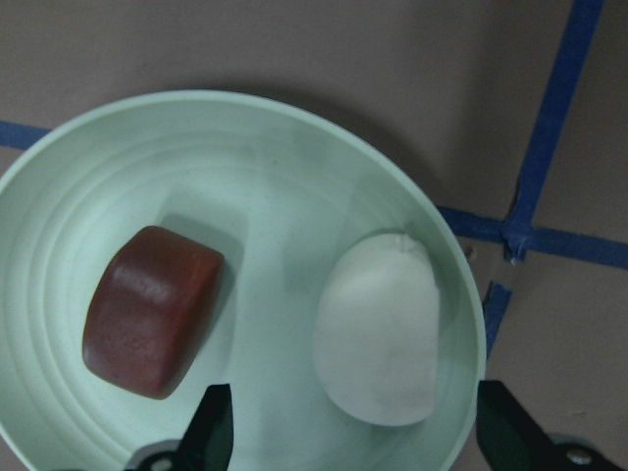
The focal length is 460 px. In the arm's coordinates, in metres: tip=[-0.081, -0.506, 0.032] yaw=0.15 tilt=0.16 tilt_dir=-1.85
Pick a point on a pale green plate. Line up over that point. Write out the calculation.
Pale green plate: at (265, 158)
Spot straight below the gripper: (351, 400)
Error right in the image ≈ -0.031 m
Error up in the image ≈ 0.083 m
Image right, in the arm's axes = (cos(yaw), sin(yaw)) = (cos(0.15), sin(0.15)) = (0.989, 0.149)
Image up, in the arm's axes = (-sin(yaw), cos(yaw)) = (-0.149, 0.989)
Move = error right × image right + error up × image up = -0.031 × (0.989, 0.149) + 0.083 × (-0.149, 0.989) = (-0.043, 0.077) m
Target = tip + move = (-0.081, -0.506) + (-0.043, 0.077) = (-0.124, -0.429) m
Distance to move = √((-0.043)² + 0.077²) = 0.088 m
Lined up to begin with (within 0.02 m)? 0.088 ≥ 0.02, so no
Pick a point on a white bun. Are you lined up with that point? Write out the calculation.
White bun: at (378, 329)
Spot straight below the gripper: (351, 400)
Error right in the image ≈ 0.009 m
Error up in the image ≈ 0.027 m
Image right, in the arm's axes = (cos(yaw), sin(yaw)) = (cos(0.15), sin(0.15)) = (0.989, 0.149)
Image up, in the arm's axes = (-sin(yaw), cos(yaw)) = (-0.149, 0.989)
Move = error right × image right + error up × image up = 0.009 × (0.989, 0.149) + 0.027 × (-0.149, 0.989) = (0.005, 0.028) m
Target = tip + move = (-0.081, -0.506) + (0.005, 0.028) = (-0.076, -0.478) m
Distance to move = √(0.005² + 0.028²) = 0.028 m
Lined up (within 0.02 m)? 0.028 ≥ 0.02, so no
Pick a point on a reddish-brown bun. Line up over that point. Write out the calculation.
Reddish-brown bun: at (151, 308)
Spot straight below the gripper: (351, 400)
Error right in the image ≈ -0.066 m
Error up in the image ≈ 0.036 m
Image right, in the arm's axes = (cos(yaw), sin(yaw)) = (cos(0.15), sin(0.15)) = (0.989, 0.149)
Image up, in the arm's axes = (-sin(yaw), cos(yaw)) = (-0.149, 0.989)
Move = error right × image right + error up × image up = -0.066 × (0.989, 0.149) + 0.036 × (-0.149, 0.989) = (-0.071, 0.026) m
Target = tip + move = (-0.081, -0.506) + (-0.071, 0.026) = (-0.152, -0.480) m
Distance to move = √((-0.071)² + 0.026²) = 0.076 m
Lined up to begin with (within 0.02 m)? 0.076 ≥ 0.02, so no
